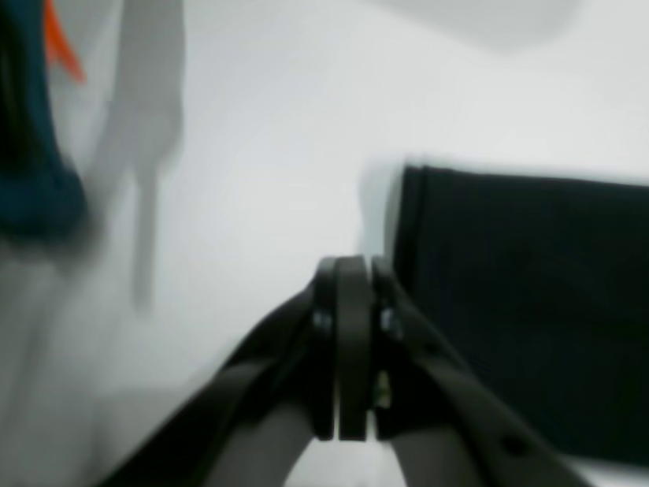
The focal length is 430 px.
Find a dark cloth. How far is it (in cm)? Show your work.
Position in the image: (635, 304)
Endpoints: (610, 460), (635, 186)
Span in the image = √((635 - 610)² + (460 - 186)²) = 275 px
Actual span ≈ 14.7 cm
Distance = focal length × actual span / span in the image = 430 × 14.7 / 275 = 23.0 cm
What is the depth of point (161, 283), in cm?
25.1
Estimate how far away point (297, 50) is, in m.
0.251
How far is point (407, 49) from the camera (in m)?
0.248
